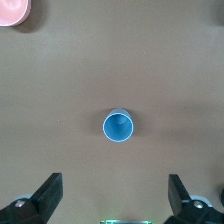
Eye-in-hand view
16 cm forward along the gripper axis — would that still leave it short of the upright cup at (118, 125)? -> Yes.
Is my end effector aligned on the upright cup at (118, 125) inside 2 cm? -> No.
